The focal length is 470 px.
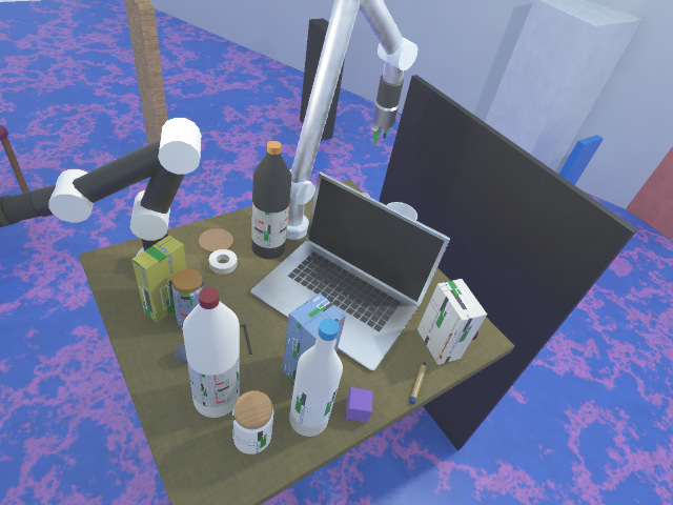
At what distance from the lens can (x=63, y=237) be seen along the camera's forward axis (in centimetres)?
219.9

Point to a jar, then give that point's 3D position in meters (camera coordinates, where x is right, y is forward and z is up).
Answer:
(186, 293), at (-0.297, 0.926, -0.080)

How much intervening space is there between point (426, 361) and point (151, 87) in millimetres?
1887

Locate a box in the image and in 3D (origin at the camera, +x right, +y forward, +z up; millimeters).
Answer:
(159,276), at (-355, 938, -47)

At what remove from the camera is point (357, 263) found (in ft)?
3.878

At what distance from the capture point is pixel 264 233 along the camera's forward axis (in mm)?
1130

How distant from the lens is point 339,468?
1633 millimetres

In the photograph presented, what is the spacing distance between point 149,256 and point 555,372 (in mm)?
1825

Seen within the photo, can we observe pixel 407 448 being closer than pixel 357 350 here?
No

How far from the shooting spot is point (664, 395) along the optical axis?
6.737ft

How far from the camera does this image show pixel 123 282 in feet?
3.533

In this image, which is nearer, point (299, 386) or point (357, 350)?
point (299, 386)

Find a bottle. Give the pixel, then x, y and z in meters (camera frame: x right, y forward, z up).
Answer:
(317, 382), at (-0.031, 0.752, -0.209)

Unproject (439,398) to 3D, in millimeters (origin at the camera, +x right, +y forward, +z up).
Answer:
(381, 1738, -541)

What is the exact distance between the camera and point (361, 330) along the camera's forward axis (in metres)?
1.062

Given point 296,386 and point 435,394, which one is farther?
point 435,394

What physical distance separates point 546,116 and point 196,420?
248.5 cm

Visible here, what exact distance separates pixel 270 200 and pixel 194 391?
0.441m

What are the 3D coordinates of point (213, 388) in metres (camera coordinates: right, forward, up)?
(-0.212, 0.810, -0.236)

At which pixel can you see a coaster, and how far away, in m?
(216, 240), 1.208 m

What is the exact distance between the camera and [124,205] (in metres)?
2.407
